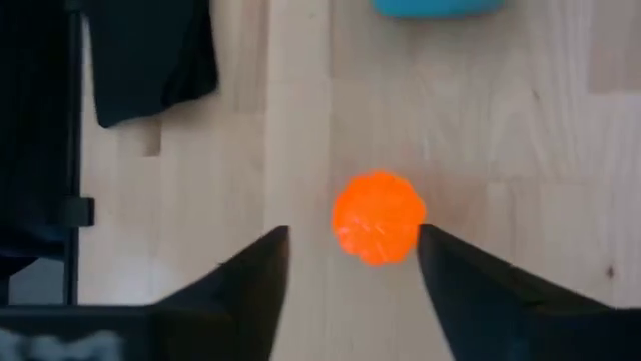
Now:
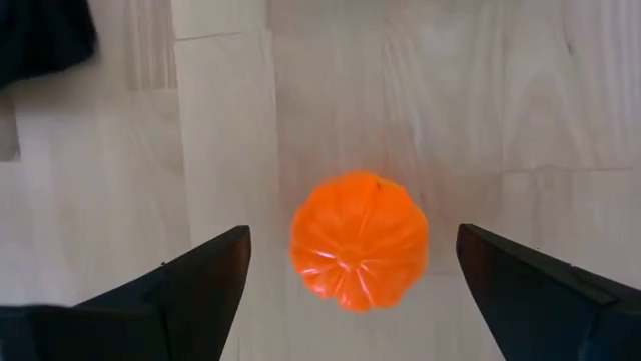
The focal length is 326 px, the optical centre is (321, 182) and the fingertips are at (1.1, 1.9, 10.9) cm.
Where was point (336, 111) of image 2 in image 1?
[371, 134]
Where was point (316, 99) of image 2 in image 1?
[359, 125]
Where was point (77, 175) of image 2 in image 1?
[194, 169]
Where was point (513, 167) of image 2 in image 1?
[495, 178]
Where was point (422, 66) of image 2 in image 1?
[433, 106]
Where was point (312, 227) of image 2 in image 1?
[347, 203]
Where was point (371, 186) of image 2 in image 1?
[388, 179]
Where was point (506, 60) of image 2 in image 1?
[491, 103]
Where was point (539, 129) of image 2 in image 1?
[514, 151]
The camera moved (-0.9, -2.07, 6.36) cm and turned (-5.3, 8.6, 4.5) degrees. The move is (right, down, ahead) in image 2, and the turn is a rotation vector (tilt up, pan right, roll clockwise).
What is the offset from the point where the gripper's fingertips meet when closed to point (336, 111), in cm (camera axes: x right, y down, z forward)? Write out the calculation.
Same point in image 1: (371, 134)
Lens distortion: small
Corrected for the turn = (371, 134) rotated by (5.3, -8.6, -4.5) degrees = (317, 101)
Disparity in x = 317 - 336 = -19 px
Pixels from centre = 317 - 321 = -4 px
Depth = (focal length × move right - pixels from centre × move ahead) / disparity = (326 × (-0.9) - (-4) × 6.36) / (-19) = (-293.4 - (-25.44)) / (-19) = -267.96 / (-19) = 14.1 cm
Right of the camera = (x - centre x) × depth / focal length = (336 - 321) × 14.1 / 326 = 0.6 cm
Down from the camera = (y - centre y) × depth / focal length = (111 - 182) × 14.1 / 326 = -3.1 cm
Offset = (right, down, depth) - fingertips = (0.6, -3.1, 14.1) - (1.1, 1.9, 10.9) = (-0.5, -5.0, 3.2) cm
If I closed now, would that point be between the fingertips? no
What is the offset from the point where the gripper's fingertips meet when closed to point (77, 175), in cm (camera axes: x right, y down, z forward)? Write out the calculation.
Same point in image 1: (194, 169)
Lens distortion: small
Corrected for the turn = (194, 169) rotated by (5.3, -8.6, -4.5) degrees = (131, 149)
Disparity in x = 131 - 77 = 54 px
Pixels from centre = 131 - 321 = -190 px
Depth = (focal length × move right - pixels from centre × move ahead) / disparity = (326 × (-0.9) - (-190) × 6.36) / 54 = (-293.4 - (-1208.4)) / 54 = 915 / 54 = 16.9 cm
Right of the camera ≈ -12.8 cm
Down from the camera ≈ -0.3 cm
Offset = (right, down, depth) - fingertips = (-12.8, -0.3, 16.9) - (1.1, 1.9, 10.9) = (-13.9, -2.2, 6.0) cm
If I closed now, would that point be between the fingertips? no
